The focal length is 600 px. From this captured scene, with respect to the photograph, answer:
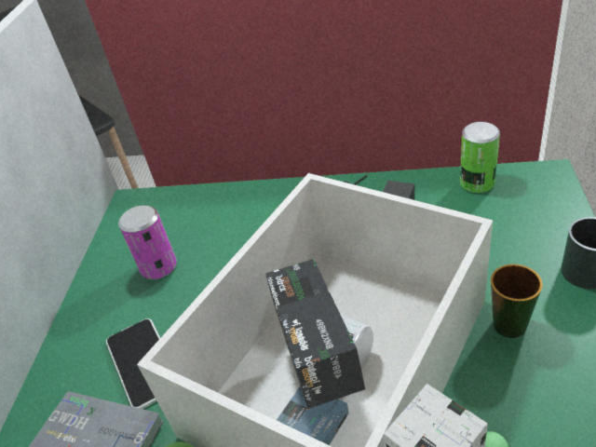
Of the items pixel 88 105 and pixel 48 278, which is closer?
pixel 48 278

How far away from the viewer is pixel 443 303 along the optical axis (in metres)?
0.72

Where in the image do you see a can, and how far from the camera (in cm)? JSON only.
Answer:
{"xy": [147, 241], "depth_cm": 100.7}

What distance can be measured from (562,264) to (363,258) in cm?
32.1

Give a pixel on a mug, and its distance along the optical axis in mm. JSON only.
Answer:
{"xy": [588, 261], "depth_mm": 874}

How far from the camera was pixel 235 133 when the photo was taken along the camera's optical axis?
1440mm

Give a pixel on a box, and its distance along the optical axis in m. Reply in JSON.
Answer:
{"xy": [315, 334], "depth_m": 0.708}

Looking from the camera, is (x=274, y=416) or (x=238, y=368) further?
(x=238, y=368)

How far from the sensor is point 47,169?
1039mm

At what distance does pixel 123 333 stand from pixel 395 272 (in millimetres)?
451

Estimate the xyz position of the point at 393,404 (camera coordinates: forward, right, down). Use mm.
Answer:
(625, 101, 192)

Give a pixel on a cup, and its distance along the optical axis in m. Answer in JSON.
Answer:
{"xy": [510, 310], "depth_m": 0.815}

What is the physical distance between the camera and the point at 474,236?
2.736ft

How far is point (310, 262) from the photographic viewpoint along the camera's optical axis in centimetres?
84.5

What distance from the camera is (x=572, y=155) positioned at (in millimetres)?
2067

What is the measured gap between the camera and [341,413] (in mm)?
785

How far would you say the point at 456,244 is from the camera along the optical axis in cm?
86.3

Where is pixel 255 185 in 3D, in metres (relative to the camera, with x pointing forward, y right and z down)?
(1.234, -0.086, -0.078)

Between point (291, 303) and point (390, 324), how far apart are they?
214 millimetres

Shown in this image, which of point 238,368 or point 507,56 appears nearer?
point 238,368

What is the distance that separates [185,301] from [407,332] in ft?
1.24
